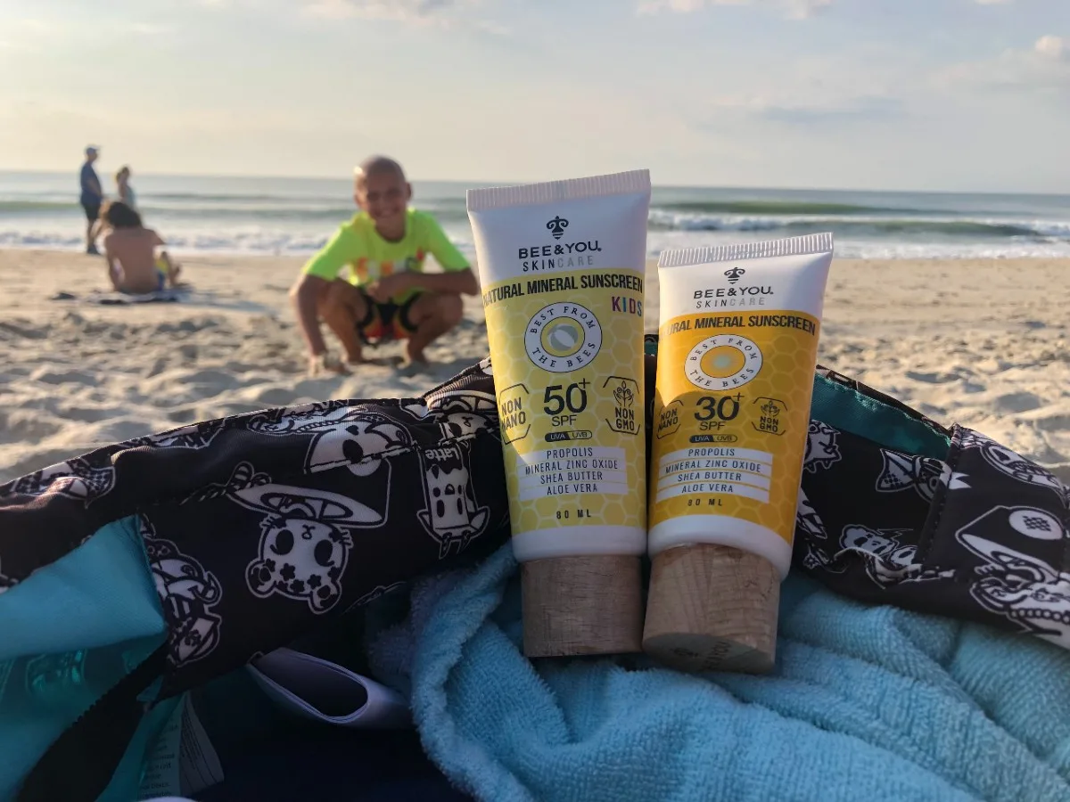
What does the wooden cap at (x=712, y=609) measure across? Best guess: 3.7 cm.
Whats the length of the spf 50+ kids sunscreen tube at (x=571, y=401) 14.2 cm.
